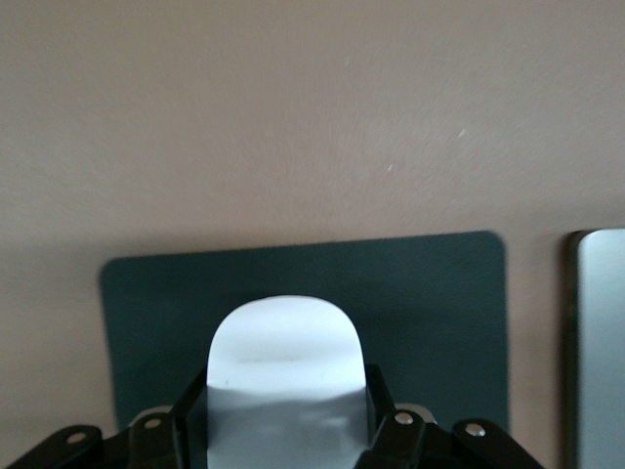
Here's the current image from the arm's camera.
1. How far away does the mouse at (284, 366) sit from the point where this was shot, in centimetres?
14.0 cm.
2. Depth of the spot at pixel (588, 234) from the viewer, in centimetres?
19.1 cm.
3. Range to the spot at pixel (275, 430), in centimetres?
13.6 cm.
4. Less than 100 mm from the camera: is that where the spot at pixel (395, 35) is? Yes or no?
No.
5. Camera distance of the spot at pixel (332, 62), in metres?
0.180 m.
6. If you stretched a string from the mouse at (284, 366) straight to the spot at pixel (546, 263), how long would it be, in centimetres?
14.5 cm.
